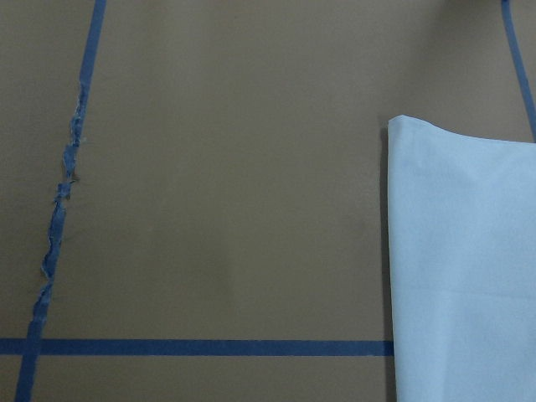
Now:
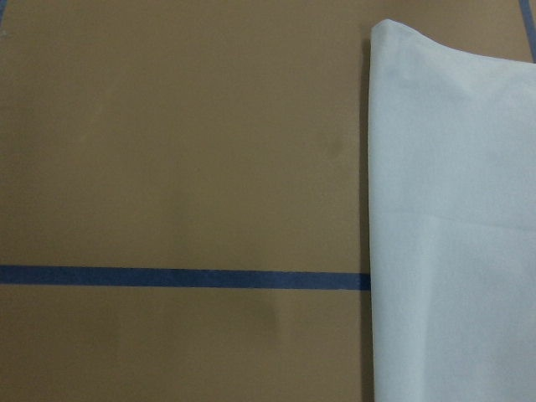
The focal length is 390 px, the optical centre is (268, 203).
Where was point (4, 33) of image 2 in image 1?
[89, 141]
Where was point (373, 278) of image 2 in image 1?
[396, 347]
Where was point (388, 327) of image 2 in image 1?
[409, 389]
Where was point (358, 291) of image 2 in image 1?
[383, 357]
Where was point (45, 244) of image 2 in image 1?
[127, 320]
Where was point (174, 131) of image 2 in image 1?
[226, 220]
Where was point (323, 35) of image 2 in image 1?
[347, 130]
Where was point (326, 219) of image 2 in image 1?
[354, 294]
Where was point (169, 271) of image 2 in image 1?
[226, 342]
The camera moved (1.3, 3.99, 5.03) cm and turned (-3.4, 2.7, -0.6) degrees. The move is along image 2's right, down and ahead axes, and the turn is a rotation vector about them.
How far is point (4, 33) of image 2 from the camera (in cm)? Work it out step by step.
Same point in image 1: (89, 141)
Lens distortion: small
With the camera's turn undone = (89, 141) rotated by (3.4, -2.7, 0.6) degrees = (65, 113)
Disparity in y = 113 - 33 = 80 px
Pixels from centre = 113 - 203 = -90 px
Depth = (focal length × move down - pixels from centre × move ahead) / disparity = (390 × 3.99 - (-90) × 5.03) / 80 = (1556.1 - (-452.7)) / 80 = 2008.8 / 80 = 25.1 cm
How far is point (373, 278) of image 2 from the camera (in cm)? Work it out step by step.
Same point in image 1: (396, 347)
Lens distortion: small
With the camera's turn undone = (396, 347) rotated by (3.4, -2.7, 0.6) degrees = (372, 321)
Disparity in y = 321 - 278 = 43 px
Pixels from centre = 321 - 203 = 118 px
Depth = (focal length × move down - pixels from centre × move ahead) / disparity = (390 × 3.99 - 118 × 5.03) / 43 = (1556.1 - 593.54) / 43 = 962.56 / 43 = 22.4 cm
